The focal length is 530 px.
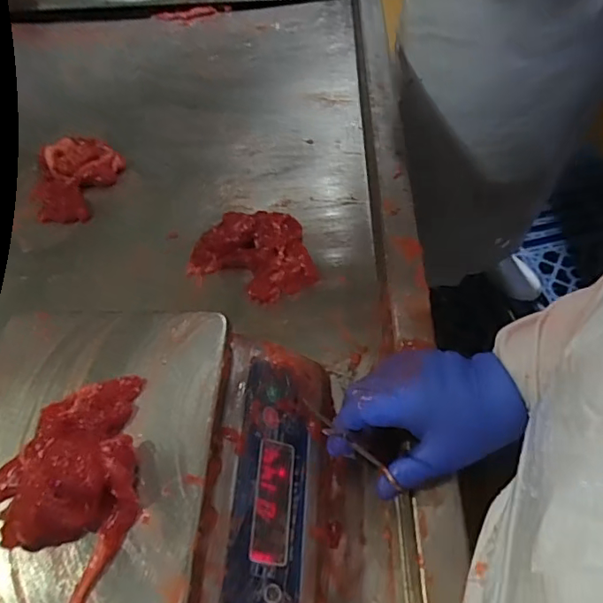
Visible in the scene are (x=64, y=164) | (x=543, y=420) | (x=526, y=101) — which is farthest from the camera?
(x=526, y=101)

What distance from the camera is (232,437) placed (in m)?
0.396

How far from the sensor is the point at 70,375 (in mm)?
401

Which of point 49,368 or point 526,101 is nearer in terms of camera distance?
point 49,368

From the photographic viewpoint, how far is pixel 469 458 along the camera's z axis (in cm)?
40.9

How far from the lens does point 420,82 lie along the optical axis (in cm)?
79.3

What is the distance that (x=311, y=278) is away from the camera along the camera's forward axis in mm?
582

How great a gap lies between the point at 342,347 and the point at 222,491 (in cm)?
20.3

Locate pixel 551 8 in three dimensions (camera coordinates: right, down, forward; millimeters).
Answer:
(293, -343, 623)

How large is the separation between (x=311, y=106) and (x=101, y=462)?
581 millimetres

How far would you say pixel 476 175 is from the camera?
880 mm

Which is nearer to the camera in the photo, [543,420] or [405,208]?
[543,420]

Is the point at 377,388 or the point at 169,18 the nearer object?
the point at 377,388

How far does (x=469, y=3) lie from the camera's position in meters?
0.677

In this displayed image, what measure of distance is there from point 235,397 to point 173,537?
0.373 ft

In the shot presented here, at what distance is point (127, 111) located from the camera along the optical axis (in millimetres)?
790

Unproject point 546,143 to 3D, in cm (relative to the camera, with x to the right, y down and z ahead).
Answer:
(38.7, -24.9, 83.9)

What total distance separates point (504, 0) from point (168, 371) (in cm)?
54.4

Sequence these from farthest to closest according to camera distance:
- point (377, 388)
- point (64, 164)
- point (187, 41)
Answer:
point (187, 41) → point (64, 164) → point (377, 388)

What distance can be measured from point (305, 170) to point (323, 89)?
0.563 ft

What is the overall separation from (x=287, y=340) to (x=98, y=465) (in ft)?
0.813

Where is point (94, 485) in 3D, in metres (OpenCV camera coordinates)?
(-0.127, 0.113, 0.325)

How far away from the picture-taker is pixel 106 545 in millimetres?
323
